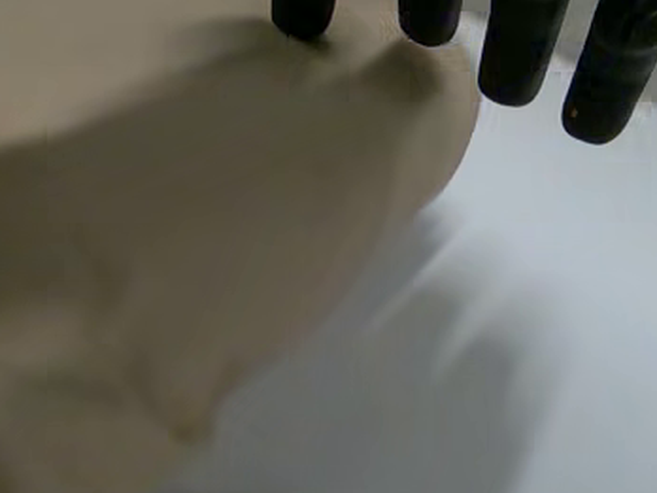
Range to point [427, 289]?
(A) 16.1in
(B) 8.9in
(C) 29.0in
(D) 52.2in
B

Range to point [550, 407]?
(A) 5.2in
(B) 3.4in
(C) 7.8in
C

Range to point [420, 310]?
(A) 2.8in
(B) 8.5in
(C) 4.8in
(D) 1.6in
B

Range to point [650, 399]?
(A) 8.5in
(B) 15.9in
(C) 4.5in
A

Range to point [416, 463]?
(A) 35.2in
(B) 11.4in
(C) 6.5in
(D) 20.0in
C

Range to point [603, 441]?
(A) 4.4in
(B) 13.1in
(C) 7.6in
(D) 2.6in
C

